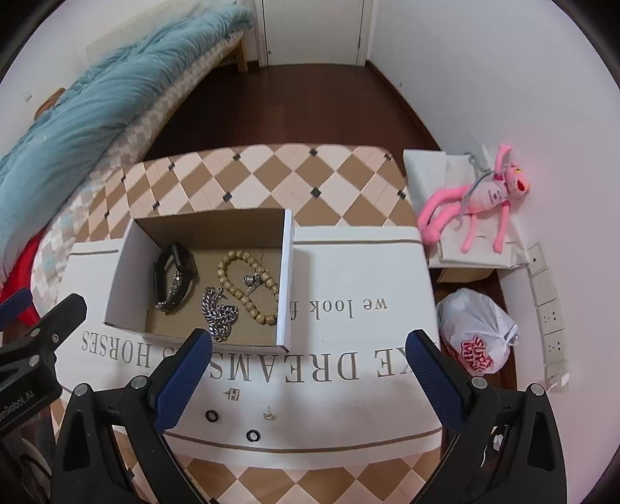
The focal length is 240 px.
depth check: the white plastic bag at pixel (476, 330) beyond the ear stud at pixel (268, 416)? Answer yes or no.
Answer: Yes
How far away from the viewer does the small square charm at pixel (233, 394) sit (centimeters)?
Answer: 20.2 cm
Check which of the open cardboard box at pixel (119, 271) and the spot at pixel (243, 95) is farther from the camera.
Answer: The spot at pixel (243, 95)
The pink plush toy at pixel (476, 202) vs the spot at pixel (281, 108): is the first one farther from the camera? Answer yes or no.
Answer: No
